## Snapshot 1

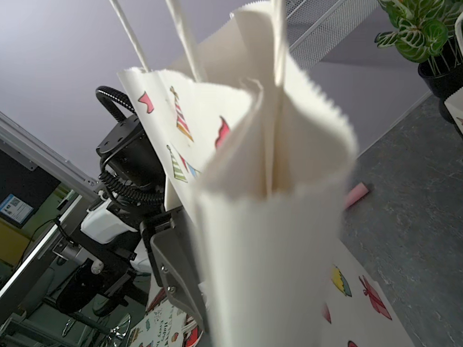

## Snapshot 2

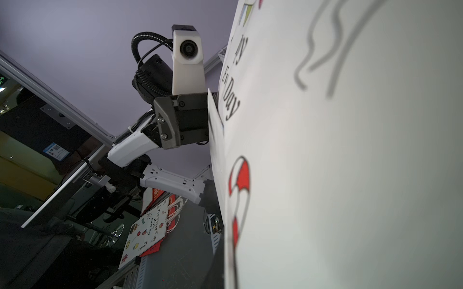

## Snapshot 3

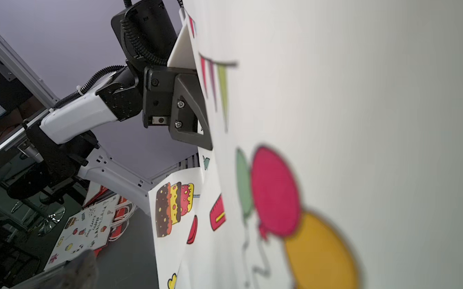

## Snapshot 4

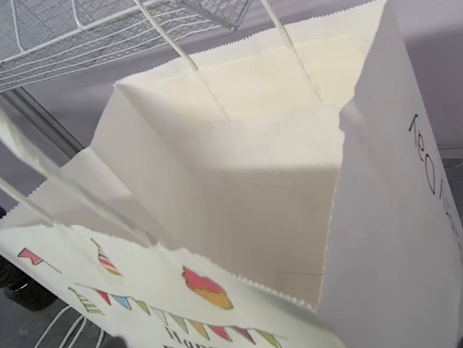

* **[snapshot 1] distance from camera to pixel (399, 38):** 0.429m
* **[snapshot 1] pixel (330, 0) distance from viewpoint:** 0.622m
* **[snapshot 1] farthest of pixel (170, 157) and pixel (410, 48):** pixel (410, 48)
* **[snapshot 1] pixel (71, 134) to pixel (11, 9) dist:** 0.268m
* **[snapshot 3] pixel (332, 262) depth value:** 0.091m
